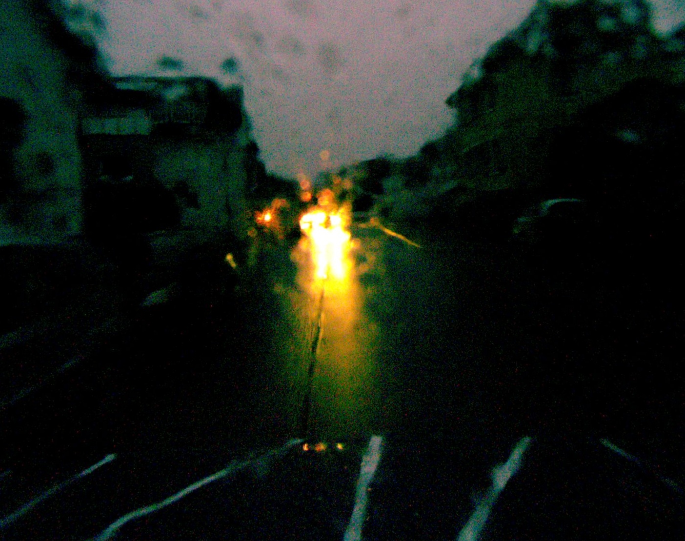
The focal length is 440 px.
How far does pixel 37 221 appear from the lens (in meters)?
8.44

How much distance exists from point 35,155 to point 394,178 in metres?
62.0

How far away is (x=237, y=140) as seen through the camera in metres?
27.7

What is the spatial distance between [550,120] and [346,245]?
10.4 m

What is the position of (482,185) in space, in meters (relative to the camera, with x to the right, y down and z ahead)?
(7.20, -4.28, 21.62)

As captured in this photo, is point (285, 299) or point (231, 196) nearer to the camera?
point (285, 299)

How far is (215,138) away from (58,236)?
59.2ft

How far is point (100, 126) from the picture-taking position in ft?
81.4

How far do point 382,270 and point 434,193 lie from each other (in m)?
28.0

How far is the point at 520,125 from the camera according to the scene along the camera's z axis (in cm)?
1671

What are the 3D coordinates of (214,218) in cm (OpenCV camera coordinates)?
(-730, -313, 2664)

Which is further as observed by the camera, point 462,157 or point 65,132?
point 462,157

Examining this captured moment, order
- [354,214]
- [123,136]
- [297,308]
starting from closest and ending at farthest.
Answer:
1. [297,308]
2. [123,136]
3. [354,214]

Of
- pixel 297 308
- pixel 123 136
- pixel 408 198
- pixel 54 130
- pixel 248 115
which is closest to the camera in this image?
pixel 297 308

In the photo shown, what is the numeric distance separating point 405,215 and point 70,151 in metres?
30.9

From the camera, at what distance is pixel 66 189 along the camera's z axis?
365 inches

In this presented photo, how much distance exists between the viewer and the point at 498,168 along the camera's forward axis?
1834 centimetres

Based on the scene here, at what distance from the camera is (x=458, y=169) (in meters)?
26.7

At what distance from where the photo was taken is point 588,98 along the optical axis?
1635 cm

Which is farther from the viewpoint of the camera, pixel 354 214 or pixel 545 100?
pixel 354 214

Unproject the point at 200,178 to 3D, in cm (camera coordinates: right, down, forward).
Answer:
(-805, -540, 2618)

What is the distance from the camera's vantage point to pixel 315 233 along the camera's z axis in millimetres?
33222

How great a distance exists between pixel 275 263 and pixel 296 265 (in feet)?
5.23
